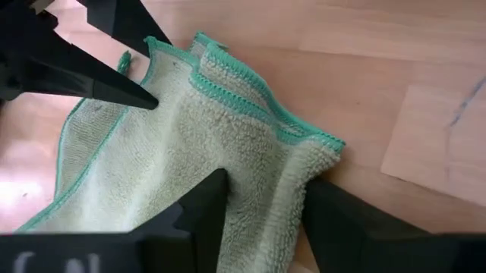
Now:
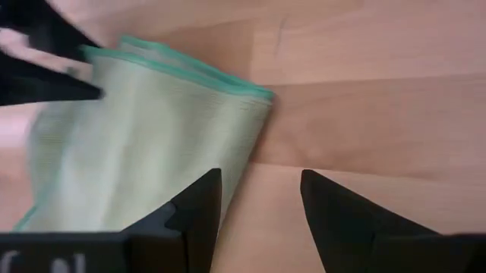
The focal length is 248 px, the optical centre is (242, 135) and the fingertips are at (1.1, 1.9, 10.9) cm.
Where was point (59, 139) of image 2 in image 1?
[95, 138]
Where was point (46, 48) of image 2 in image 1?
[107, 30]
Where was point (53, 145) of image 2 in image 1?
[87, 143]
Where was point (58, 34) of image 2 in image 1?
[126, 15]
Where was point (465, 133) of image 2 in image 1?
out of view
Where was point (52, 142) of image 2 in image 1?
[87, 139]
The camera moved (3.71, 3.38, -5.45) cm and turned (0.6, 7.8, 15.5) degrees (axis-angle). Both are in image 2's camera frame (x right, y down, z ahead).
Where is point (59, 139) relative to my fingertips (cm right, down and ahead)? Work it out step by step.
Match in image 1: (95, 138)
Lens distortion: small
Without the rotation = (95, 138) rotated by (-0.6, -7.8, -15.5) degrees = (53, 189)
Disparity in y = 189 - 139 = 50 px
Pixels from centre = 189 - 135 = 54 px
Depth = (focal length * move down - pixels from centre * move ahead) / disparity = (248 * 3.38 - 54 * (-5.45)) / 50 = (838.24 - (-294.3)) / 50 = 1132.54 / 50 = 22.7 cm
Right of the camera ≈ -17.0 cm
Down from the camera ≈ 0.4 cm
From the fingertips = (right, down, depth) - fingertips = (-17.0, 0.4, 22.7) - (1.1, 1.9, 10.9) = (-18.1, -1.5, 11.8) cm
Between the fingers? no
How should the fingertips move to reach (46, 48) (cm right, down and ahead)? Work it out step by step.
Match in image 1: (107, 30)
Lens distortion: small
Without the rotation = (107, 30) rotated by (-0.6, -7.8, -15.5) degrees = (34, 71)
Disparity in y = 71 - 48 = 23 px
Pixels from centre = 71 - 135 = -64 px
Depth = (focal length * move down - pixels from centre * move ahead) / disparity = (248 * 3.38 - (-64) * (-5.45)) / 23 = (838.24 - 348.8) / 23 = 489.44 / 23 = 21.3 cm
Right of the camera ≈ -17.1 cm
Down from the camera ≈ -7.6 cm
From the fingertips = (right, down, depth) - fingertips = (-17.1, -7.6, 21.3) - (1.1, 1.9, 10.9) = (-18.2, -9.5, 10.4) cm
Between the fingers? no
